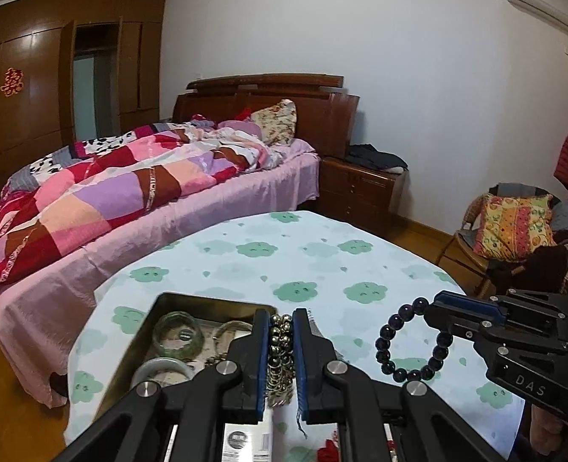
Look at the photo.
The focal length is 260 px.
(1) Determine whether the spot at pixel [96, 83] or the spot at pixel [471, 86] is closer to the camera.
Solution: The spot at pixel [471, 86].
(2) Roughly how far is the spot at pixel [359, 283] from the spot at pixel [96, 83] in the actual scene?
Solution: Approx. 4.21 metres.
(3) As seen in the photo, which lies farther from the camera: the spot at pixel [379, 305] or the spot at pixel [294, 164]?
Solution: The spot at pixel [294, 164].
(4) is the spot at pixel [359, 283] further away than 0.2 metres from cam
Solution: Yes.
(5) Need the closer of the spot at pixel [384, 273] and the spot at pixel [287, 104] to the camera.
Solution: The spot at pixel [384, 273].
